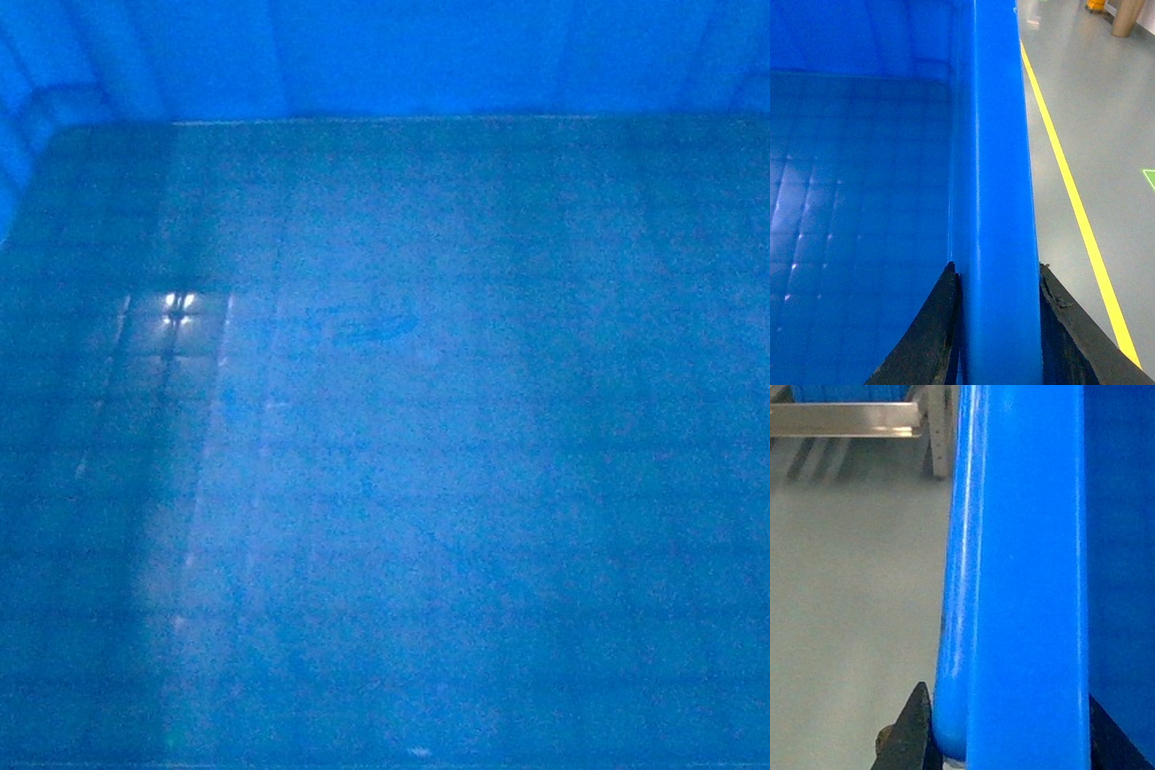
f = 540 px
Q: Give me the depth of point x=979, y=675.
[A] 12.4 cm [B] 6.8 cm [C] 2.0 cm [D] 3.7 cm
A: [B]
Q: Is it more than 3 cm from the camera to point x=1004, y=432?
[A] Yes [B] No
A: [A]
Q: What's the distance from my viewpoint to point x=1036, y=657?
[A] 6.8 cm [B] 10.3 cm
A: [A]
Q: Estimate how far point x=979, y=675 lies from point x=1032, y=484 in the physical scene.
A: 2.7 cm
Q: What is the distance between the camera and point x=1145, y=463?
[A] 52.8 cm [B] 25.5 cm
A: [B]
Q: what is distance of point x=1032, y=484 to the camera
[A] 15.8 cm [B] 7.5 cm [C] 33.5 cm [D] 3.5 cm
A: [B]
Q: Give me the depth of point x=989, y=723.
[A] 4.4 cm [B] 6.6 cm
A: [B]
